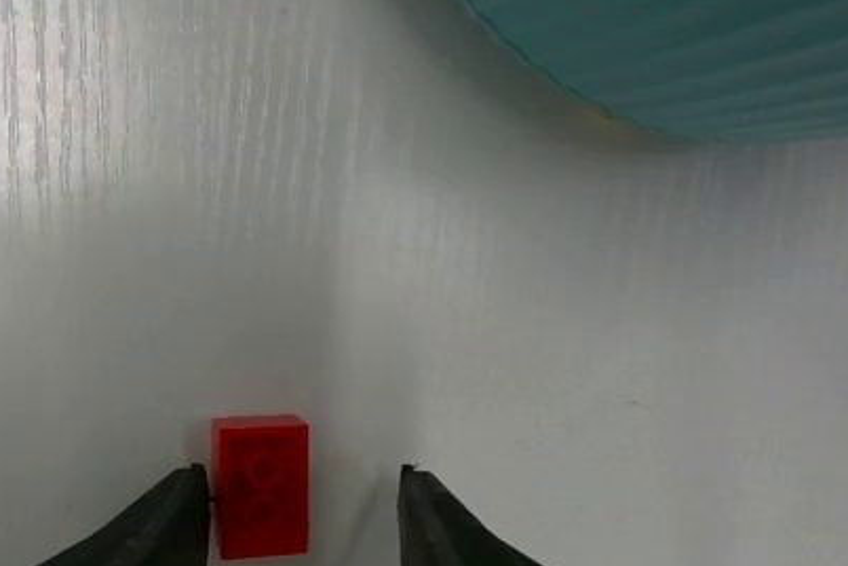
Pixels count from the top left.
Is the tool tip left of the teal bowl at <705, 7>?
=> Yes.
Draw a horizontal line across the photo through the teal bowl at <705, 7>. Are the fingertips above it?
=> No.
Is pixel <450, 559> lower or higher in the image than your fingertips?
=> Lower.
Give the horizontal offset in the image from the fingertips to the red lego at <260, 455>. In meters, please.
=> left by 0.007
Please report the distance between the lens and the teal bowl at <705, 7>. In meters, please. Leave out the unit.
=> 0.094
